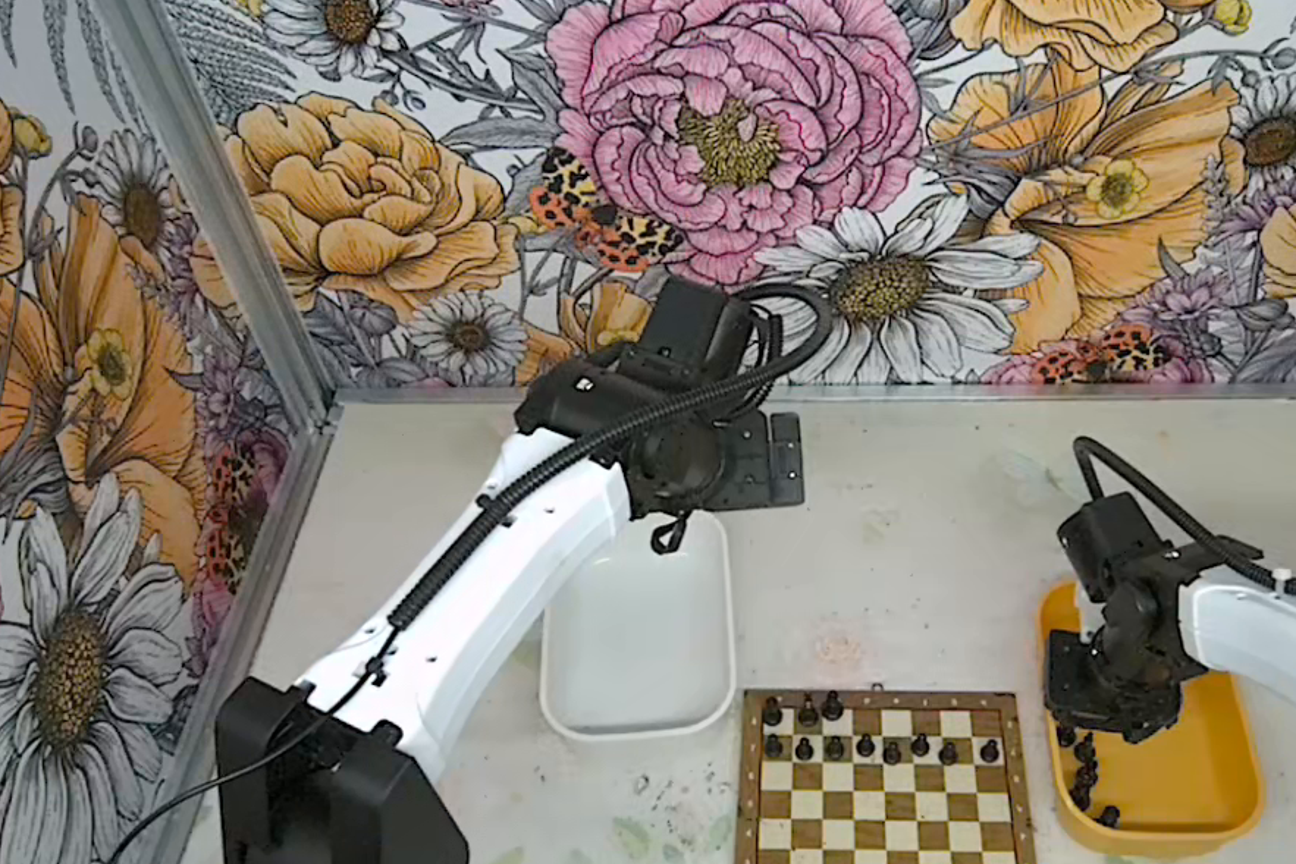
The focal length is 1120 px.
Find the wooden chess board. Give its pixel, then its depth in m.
(888, 832), 0.903 m
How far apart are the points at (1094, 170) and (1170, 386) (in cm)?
32.8
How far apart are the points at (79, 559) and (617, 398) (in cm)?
56.2
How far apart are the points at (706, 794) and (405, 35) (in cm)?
70.7
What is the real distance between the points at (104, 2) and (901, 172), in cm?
69.1
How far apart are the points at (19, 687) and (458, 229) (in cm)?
56.2
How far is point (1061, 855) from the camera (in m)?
0.90
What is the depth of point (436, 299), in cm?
119.9
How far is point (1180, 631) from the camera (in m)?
0.70
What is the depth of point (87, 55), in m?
0.90
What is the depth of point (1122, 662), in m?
0.80
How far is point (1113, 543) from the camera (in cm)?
79.1
